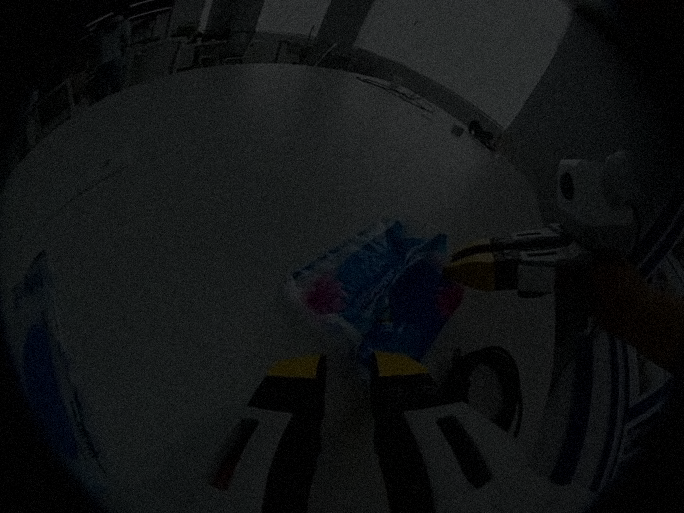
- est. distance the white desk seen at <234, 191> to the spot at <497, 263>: 23.1 cm.
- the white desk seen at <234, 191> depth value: 18.5 cm.
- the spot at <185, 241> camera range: 14.0 cm.
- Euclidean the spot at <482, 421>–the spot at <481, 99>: 211.3 cm.
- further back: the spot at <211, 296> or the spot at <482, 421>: The spot at <211, 296>.
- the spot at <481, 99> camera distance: 129.2 cm.
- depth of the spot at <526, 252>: 13.8 cm.
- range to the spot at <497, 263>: 14.3 cm.
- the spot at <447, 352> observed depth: 16.3 cm.
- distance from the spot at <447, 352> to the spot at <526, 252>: 10.5 cm.
